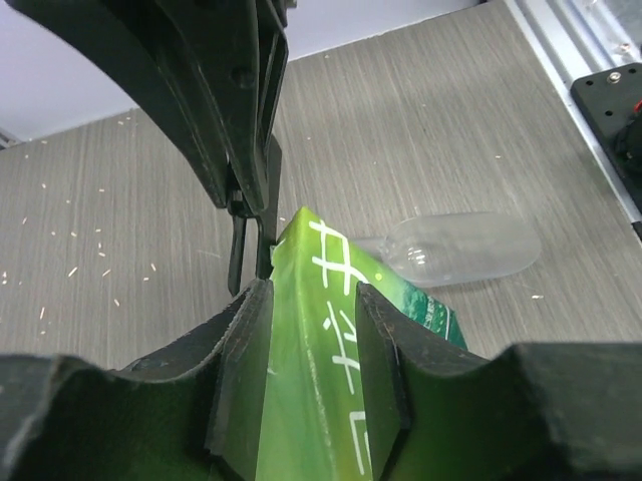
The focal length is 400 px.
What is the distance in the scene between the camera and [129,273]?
1.390 feet

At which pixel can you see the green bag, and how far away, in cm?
(301,401), 15.6 cm

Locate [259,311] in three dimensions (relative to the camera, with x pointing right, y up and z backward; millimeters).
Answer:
(-18, -20, -114)

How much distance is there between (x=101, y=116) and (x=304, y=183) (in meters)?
0.329

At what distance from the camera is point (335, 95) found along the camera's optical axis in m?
0.461

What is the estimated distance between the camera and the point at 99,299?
41.8 centimetres

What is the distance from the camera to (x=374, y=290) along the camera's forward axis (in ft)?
0.435

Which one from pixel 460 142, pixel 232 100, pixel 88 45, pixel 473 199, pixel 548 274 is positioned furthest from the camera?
pixel 460 142

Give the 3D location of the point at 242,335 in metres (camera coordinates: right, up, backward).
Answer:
(-0.019, -0.022, -0.093)

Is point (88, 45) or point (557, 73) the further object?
point (557, 73)

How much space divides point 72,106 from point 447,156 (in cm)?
51.6

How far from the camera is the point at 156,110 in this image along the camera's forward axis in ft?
0.451

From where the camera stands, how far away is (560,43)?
42.4 cm

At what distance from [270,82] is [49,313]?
399mm

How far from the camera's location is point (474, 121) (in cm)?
40.9

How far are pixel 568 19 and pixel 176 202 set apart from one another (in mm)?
485

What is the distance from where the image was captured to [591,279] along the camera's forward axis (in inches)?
12.89

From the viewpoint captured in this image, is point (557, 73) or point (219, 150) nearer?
point (219, 150)
